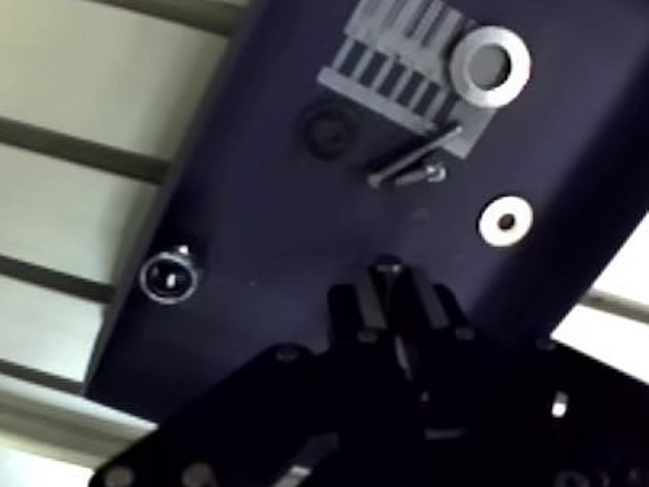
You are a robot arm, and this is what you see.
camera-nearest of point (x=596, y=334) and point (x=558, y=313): Point (x=558, y=313)
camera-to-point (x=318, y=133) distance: 16.8 centimeters
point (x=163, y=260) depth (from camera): 17.8 centimeters
